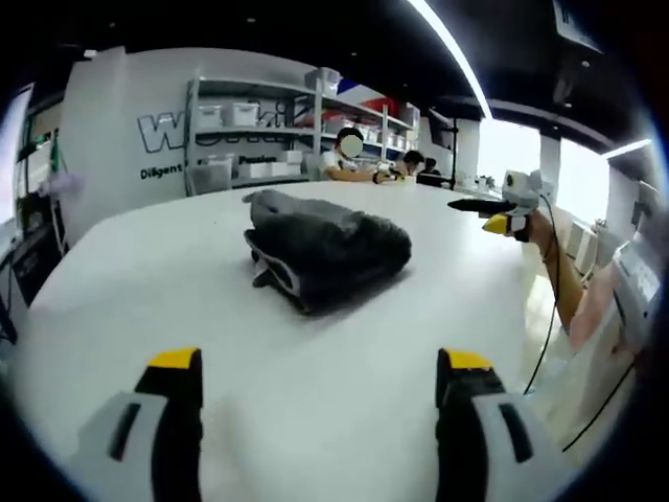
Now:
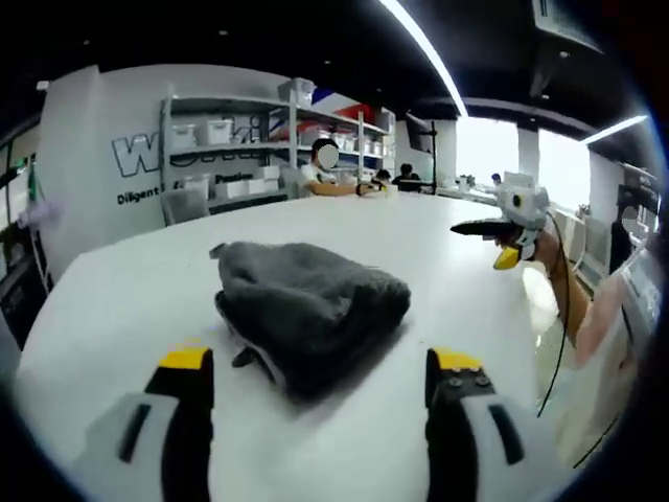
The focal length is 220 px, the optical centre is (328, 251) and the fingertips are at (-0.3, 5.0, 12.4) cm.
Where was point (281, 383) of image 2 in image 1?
[296, 286]
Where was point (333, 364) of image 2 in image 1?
[343, 278]
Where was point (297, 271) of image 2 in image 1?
[316, 209]
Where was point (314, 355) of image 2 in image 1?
[326, 259]
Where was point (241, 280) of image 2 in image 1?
[271, 213]
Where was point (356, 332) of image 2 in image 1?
[363, 256]
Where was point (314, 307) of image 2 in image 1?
[329, 220]
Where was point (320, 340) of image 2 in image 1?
[332, 243]
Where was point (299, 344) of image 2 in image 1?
[314, 247]
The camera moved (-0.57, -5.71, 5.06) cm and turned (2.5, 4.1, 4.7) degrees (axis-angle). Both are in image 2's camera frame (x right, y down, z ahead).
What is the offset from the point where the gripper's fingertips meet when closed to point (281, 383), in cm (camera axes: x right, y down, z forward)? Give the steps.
Same point in image 1: (296, 286)
Lens distortion: too large to triangulate
Depth by eye ~ 14.4 cm
Right of the camera ~ -3.6 cm
Down from the camera ~ 10.1 cm
From the fingertips = (right, down, depth) - fingertips = (-3.6, 10.1, 14.4) - (-0.3, 5.0, 12.4) = (-3.3, 5.1, 2.0) cm
If I closed now, would that point be between the fingertips? no
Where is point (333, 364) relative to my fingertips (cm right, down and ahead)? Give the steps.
Same point in image 1: (343, 278)
Lens distortion: too large to triangulate
Depth by eye ~ 16.7 cm
Right of the camera ~ 0.4 cm
Down from the camera ~ 9.5 cm
From the fingertips = (right, down, depth) - fingertips = (0.4, 9.5, 16.7) - (-0.3, 5.0, 12.4) = (0.7, 4.5, 4.3) cm
If I closed now, would that point be between the fingertips? no
